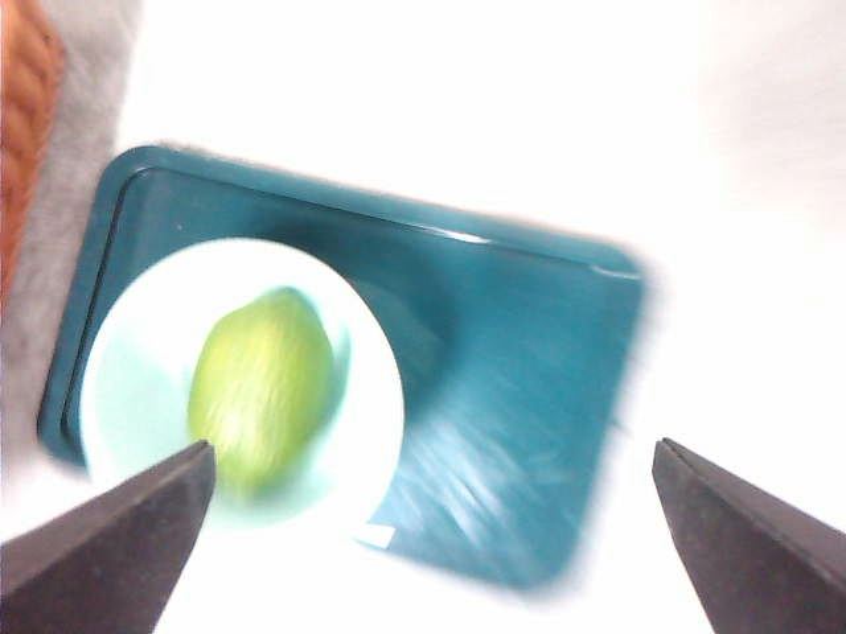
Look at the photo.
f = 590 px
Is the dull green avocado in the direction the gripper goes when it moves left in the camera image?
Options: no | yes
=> yes
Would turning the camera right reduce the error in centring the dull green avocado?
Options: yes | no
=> no
